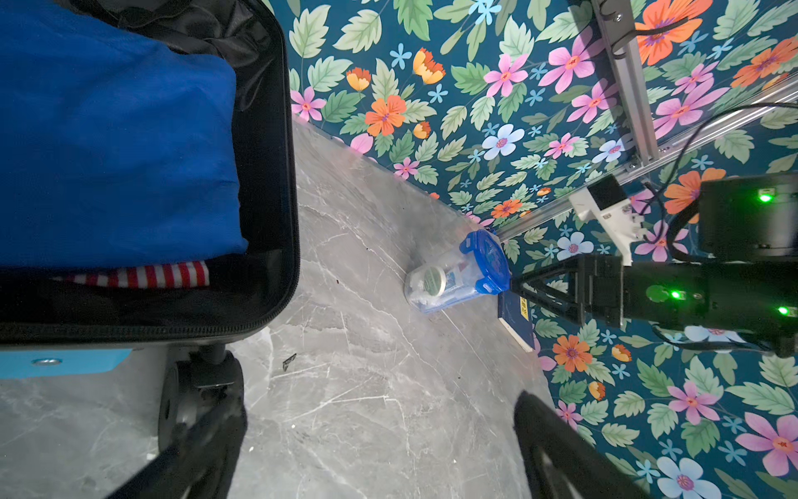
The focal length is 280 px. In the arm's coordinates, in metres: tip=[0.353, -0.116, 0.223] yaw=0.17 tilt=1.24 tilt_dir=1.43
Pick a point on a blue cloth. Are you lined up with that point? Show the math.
Blue cloth: at (120, 179)
Where the gripper would land if lowered straight down: (201, 454)
Gap right in the image ≈ -0.120 m
Gap up in the image ≈ 0.137 m
Image right, in the arm's axes = (cos(yaw), sin(yaw)) = (cos(0.17), sin(0.17)) = (0.986, 0.169)
Image up, in the arm's axes = (-sin(yaw), cos(yaw)) = (-0.169, 0.986)
Move = gap right × image right + gap up × image up = -0.120 × (0.986, 0.169) + 0.137 × (-0.169, 0.986) = (-0.141, 0.115) m
New position = tip + move = (0.353, -0.116) + (-0.141, 0.115) = (0.212, -0.001) m
Distance to move = √((-0.141)² + 0.115²) = 0.182 m
Lined up (within 0.02 m)? 0.182 ≥ 0.02, so no
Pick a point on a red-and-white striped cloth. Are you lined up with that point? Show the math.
Red-and-white striped cloth: at (187, 274)
Where the gripper would land if lowered straight down: (201, 454)
Gap right in the image ≈ -0.061 m
Gap up in the image ≈ 0.094 m
Image right, in the arm's axes = (cos(yaw), sin(yaw)) = (cos(0.17), sin(0.17)) = (0.986, 0.169)
Image up, in the arm's axes = (-sin(yaw), cos(yaw)) = (-0.169, 0.986)
Move = gap right × image right + gap up × image up = -0.061 × (0.986, 0.169) + 0.094 × (-0.169, 0.986) = (-0.076, 0.082) m
New position = tip + move = (0.353, -0.116) + (-0.076, 0.082) = (0.277, -0.034) m
Distance to move = √((-0.076)² + 0.082²) = 0.112 m
Lined up (within 0.02 m)? 0.112 ≥ 0.02, so no
